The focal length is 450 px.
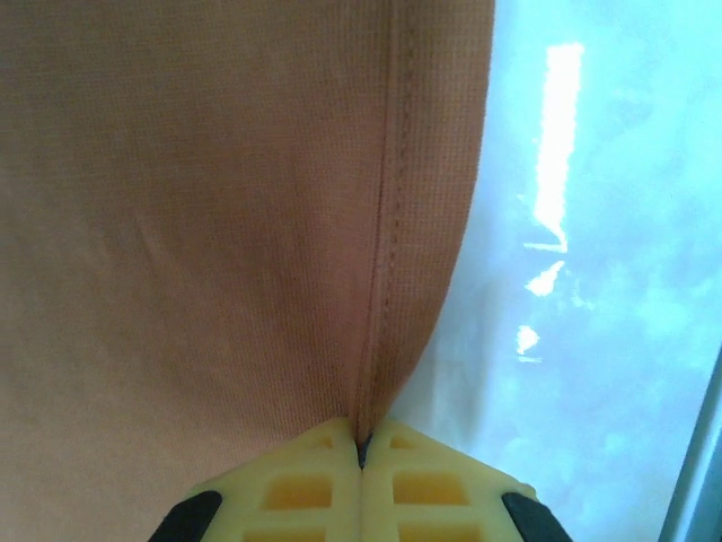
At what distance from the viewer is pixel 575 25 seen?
69mm

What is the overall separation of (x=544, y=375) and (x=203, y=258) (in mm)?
76

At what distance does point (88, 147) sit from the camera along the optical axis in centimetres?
8.8

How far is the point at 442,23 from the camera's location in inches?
2.59

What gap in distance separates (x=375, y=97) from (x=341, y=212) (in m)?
0.021

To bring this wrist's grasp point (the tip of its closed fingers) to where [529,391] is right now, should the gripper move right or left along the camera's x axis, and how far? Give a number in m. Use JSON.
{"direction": "right", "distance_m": 0.035}

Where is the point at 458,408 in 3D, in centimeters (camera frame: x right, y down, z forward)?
(2.1, 2.9, 9.8)

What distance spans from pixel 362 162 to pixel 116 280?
0.061 meters

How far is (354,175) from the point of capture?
0.260 feet

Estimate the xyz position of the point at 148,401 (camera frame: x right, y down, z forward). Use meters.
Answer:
(-0.051, 0.030, 0.106)

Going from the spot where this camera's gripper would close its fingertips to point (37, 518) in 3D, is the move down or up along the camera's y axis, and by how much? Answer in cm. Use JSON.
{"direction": "down", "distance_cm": 3.3}

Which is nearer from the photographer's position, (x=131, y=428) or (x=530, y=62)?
(x=530, y=62)

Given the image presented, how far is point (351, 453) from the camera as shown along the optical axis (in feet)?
0.247

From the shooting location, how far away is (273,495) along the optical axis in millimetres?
69

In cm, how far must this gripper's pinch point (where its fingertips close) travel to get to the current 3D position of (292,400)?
1.9

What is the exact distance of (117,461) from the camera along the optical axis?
0.373 ft

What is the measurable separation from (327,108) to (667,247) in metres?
0.067

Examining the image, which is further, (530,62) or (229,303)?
(229,303)

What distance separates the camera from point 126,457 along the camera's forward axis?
4.44 inches

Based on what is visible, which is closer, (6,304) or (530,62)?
(530,62)

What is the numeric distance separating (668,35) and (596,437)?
0.079 metres

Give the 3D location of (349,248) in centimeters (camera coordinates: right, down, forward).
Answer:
(-0.2, -0.5, 8.3)

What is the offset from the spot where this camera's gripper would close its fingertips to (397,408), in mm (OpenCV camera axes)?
(8, -6, 6)

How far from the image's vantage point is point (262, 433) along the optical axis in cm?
10.4

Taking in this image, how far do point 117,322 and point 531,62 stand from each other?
0.325 ft
